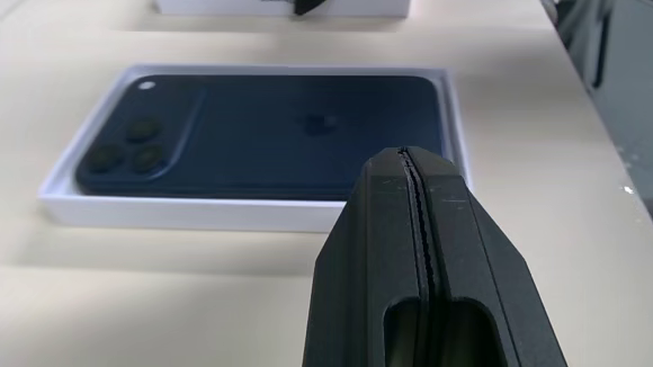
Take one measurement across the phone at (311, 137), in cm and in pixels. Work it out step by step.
Actual size ~ 15.5 cm
Edge pixels: (96, 136), (443, 138)
Size in pixels = sqrt((443 - 96)**2 + (138 - 136)**2) = 347 px
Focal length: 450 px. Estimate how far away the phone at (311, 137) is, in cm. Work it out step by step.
Depth = focal length * actual size / size in pixels = 450 * 15.5 / 347 = 20.1 cm
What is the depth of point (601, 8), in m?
0.923
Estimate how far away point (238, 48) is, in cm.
27.5
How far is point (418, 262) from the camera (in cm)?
6.3
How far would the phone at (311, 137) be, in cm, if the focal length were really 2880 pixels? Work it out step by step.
Depth = focal length * actual size / size in pixels = 2880 * 15.5 / 347 = 128.6 cm
